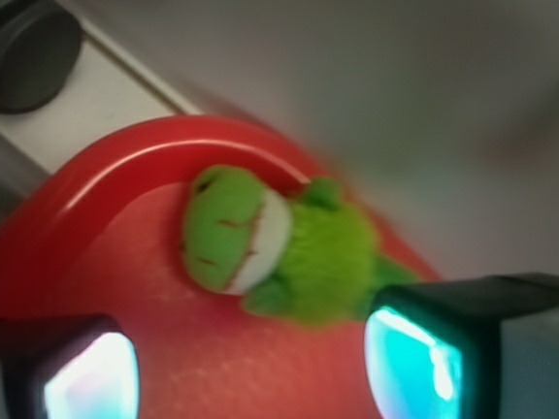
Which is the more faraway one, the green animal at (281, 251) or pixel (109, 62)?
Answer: pixel (109, 62)
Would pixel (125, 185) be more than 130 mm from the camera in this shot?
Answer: no
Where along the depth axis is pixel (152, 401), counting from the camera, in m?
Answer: roughly 0.089 m
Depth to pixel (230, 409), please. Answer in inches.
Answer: roughly 3.8 in
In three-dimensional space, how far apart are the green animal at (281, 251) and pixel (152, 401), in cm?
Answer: roughly 6.0 cm
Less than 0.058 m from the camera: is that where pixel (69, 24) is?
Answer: no
